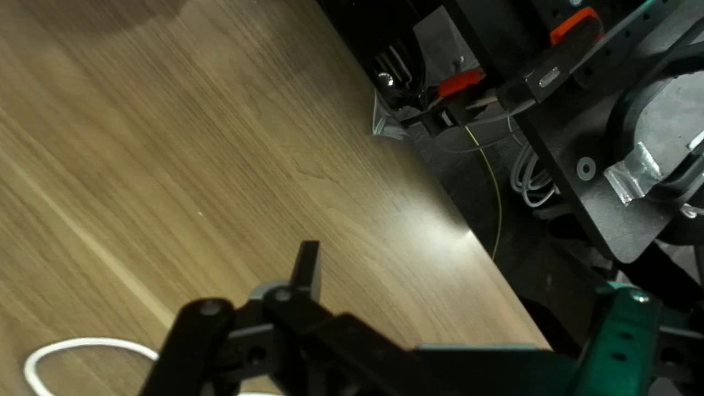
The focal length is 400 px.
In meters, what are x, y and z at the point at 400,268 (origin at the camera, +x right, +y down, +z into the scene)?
(0.049, 0.072, 0.428)

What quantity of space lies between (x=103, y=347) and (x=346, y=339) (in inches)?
13.47

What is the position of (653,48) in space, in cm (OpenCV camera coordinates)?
(24.9, -12.6, 33.5)

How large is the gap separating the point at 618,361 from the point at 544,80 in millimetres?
222

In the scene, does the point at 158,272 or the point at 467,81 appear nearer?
the point at 467,81

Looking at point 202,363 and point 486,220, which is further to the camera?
point 486,220

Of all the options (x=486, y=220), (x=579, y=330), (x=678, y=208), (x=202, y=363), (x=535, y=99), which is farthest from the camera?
(x=486, y=220)

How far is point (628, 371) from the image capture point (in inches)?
3.15

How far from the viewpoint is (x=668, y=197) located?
344mm

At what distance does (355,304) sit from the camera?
41.3cm

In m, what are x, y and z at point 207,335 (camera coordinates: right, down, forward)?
(-0.035, 0.032, 0.096)

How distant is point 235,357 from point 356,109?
1.074 feet

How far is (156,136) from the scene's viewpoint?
1.153ft

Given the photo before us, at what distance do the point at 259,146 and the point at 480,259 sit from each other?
0.900ft

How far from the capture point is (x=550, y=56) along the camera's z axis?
0.271 m

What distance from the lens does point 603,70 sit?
12.31 inches

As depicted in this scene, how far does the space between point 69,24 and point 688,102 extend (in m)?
0.513

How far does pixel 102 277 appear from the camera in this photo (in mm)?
341

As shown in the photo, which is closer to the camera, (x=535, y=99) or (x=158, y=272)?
(x=535, y=99)

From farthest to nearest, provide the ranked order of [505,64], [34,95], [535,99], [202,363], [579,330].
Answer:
1. [34,95]
2. [505,64]
3. [535,99]
4. [579,330]
5. [202,363]

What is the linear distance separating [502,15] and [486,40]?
24 millimetres

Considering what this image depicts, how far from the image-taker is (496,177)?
4.111 feet

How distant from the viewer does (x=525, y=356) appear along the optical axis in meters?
0.094
